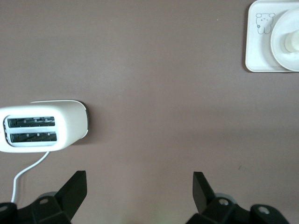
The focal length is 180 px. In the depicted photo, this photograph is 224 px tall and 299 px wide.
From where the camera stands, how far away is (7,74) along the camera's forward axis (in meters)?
0.621

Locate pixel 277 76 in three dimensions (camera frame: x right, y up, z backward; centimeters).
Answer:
(42.3, 12.5, -60.1)

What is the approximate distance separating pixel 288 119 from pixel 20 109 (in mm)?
840

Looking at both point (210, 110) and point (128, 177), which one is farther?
point (128, 177)

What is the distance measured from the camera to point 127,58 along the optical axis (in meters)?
0.604

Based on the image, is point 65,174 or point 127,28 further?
point 65,174

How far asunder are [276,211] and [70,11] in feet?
2.319

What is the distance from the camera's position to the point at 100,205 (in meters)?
0.683

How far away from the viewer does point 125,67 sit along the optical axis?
0.609 meters

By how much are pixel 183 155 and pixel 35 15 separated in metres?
0.688

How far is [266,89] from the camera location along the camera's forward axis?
608mm

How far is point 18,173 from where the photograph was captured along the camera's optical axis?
671 mm

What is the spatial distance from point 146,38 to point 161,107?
23.5 centimetres

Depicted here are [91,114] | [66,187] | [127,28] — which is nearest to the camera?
[66,187]

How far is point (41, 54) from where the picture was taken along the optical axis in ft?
1.996

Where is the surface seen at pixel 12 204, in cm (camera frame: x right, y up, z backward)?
(-7.6, -5.0, -9.9)

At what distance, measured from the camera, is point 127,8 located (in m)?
0.583

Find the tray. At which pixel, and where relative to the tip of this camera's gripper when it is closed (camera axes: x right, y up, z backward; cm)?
[255, 53], offset (35.4, 26.1, -42.4)
